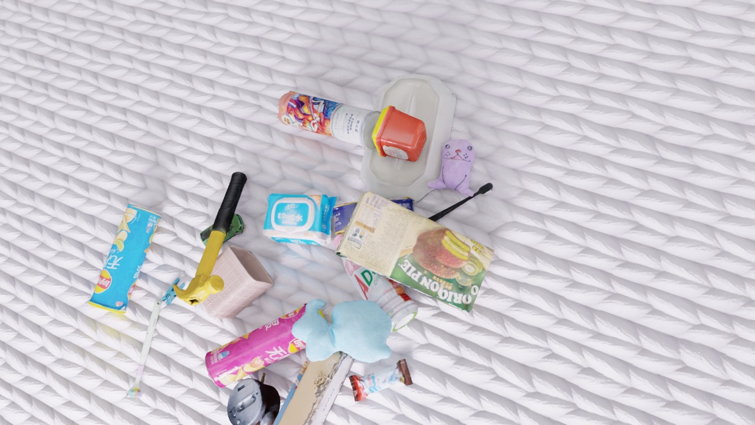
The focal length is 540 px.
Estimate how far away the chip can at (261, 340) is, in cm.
95.4
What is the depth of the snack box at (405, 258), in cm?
88.9
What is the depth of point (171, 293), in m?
1.067
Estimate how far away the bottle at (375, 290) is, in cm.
95.1
